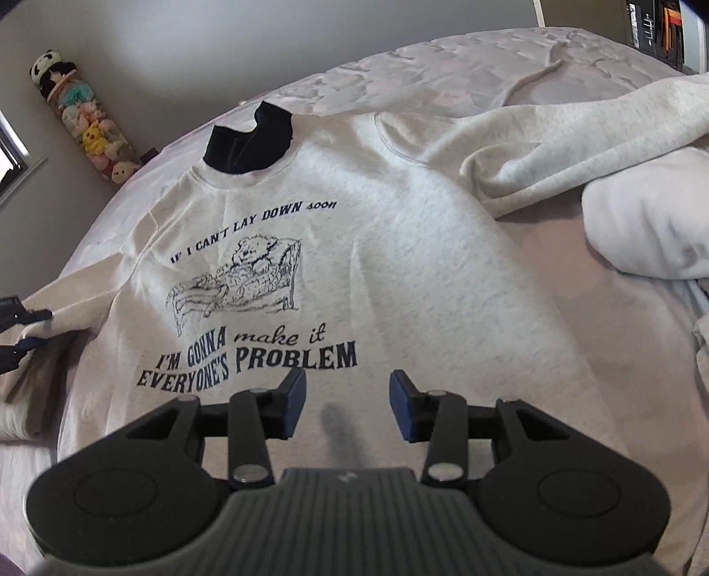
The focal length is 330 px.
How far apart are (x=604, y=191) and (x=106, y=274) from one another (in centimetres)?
61.4

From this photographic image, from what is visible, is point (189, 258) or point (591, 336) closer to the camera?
point (591, 336)

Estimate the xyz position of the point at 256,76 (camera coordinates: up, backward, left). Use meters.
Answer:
(1.159, -1.427, 0.491)

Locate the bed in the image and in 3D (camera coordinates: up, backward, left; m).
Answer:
(465, 56), at (0.519, -0.548, -0.254)

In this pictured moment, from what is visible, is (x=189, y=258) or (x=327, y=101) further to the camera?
(x=327, y=101)

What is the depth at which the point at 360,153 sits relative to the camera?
0.351 metres

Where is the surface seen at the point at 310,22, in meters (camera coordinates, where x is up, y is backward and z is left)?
(1.337, -1.204, 0.191)

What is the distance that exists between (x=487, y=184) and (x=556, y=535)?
25.1 centimetres

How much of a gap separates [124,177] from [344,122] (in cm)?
187.3

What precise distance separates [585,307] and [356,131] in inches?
13.02

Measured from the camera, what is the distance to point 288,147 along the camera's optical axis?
41.3cm

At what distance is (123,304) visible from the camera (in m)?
0.350

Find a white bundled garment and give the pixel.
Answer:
(650, 222)

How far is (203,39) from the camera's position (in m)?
1.205

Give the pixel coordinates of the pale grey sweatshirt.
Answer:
[399,275]

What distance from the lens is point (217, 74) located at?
4.549 feet

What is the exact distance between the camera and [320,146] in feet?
1.265

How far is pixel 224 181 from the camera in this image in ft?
1.396

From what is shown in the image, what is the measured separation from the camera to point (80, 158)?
138.9 centimetres
